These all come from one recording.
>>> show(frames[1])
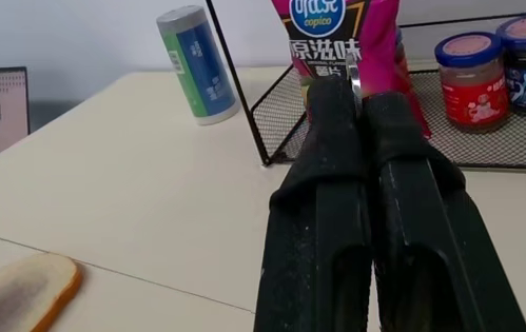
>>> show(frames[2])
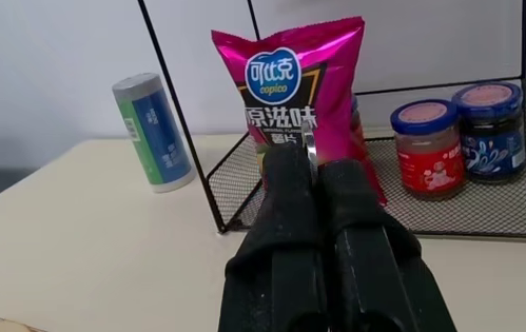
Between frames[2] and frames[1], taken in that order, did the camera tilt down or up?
down
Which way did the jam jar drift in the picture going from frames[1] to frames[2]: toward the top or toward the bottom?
toward the bottom
